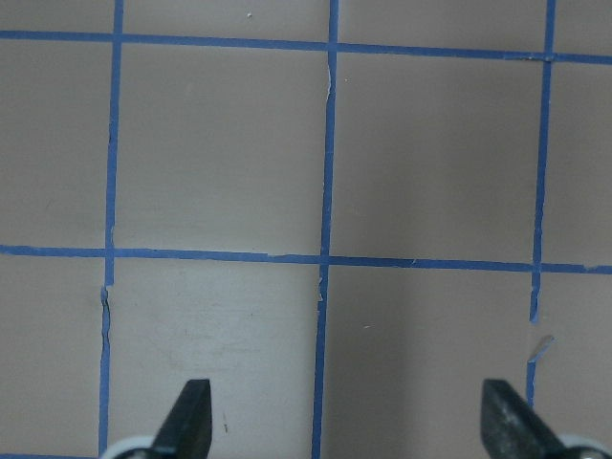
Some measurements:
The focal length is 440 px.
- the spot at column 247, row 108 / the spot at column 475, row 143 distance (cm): 26
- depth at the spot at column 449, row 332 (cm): 50
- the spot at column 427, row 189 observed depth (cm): 50
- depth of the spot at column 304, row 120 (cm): 50
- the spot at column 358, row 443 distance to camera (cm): 51
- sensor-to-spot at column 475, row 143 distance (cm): 50
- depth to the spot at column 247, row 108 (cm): 50
